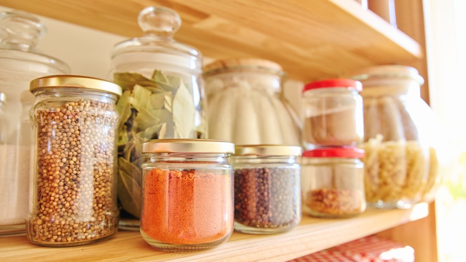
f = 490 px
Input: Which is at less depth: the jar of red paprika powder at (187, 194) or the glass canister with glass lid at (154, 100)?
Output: The jar of red paprika powder.
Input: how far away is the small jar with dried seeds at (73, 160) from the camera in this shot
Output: 36.3 cm.
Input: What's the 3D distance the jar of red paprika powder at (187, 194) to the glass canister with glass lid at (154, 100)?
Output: 11.1 cm.
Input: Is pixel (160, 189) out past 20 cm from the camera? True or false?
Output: True.
